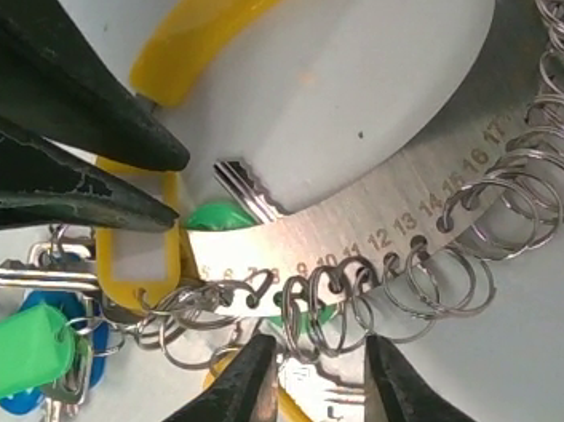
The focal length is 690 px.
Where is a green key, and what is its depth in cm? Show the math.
Location: (18, 352)
Edges: (2, 319), (31, 387)
Apparent span = sqrt((31 - 2)^2 + (387 - 319)^2) = 74 px
Physical span: about 2.1 cm
Depth = focal length * physical span / apparent span = 690 * 2.1 / 74 = 19.6 cm
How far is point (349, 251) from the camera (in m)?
0.180
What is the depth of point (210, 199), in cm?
19.2
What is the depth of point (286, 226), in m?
0.183
